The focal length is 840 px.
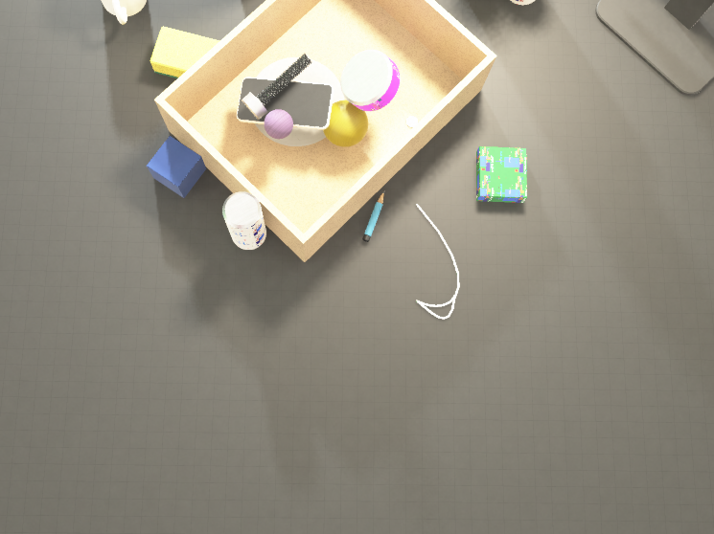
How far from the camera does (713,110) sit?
1360mm

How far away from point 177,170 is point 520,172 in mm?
519

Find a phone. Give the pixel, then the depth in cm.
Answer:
(291, 100), 125.0 cm

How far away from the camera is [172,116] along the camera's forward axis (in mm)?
1189

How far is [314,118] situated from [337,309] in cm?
28.7

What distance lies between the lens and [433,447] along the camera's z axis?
48.27 inches

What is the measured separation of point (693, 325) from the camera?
4.208ft

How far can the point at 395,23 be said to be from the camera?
1.364 meters

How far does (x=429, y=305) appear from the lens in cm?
126.7

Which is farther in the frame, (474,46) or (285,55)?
(285,55)

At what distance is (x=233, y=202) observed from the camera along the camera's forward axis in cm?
115.2

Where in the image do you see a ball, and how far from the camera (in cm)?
(346, 124), 123.8 cm

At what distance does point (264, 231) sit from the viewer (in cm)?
124.9

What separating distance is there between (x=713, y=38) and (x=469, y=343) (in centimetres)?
65.0

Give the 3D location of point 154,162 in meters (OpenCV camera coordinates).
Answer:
(-0.298, -0.155, 1.238)

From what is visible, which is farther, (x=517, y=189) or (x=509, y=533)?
(x=517, y=189)

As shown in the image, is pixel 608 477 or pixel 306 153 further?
pixel 306 153

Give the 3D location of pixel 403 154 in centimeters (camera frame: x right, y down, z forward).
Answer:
(6.9, -16.7, 124.4)

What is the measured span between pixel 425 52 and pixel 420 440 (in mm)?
614
